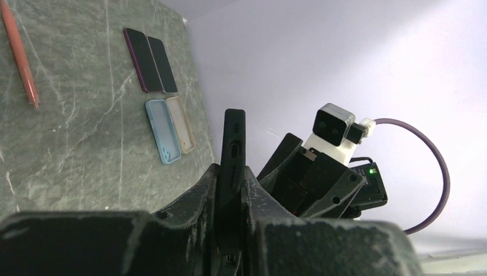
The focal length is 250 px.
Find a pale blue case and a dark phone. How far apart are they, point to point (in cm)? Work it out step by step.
Pale blue case: pixel (156, 106), depth ≈ 58.9 cm
Dark phone: pixel (137, 43), depth ≈ 56.5 cm
Difference across the image ≈ 14.6 cm
Depth difference = 58.9 - 56.5 = 2.4 cm
Total distance = √(difference across the image² + depth difference²) = √(14.6² + 2.4²) = 14.8 cm
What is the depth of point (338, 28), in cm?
76.8
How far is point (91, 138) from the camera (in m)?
0.409
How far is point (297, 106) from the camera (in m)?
0.830
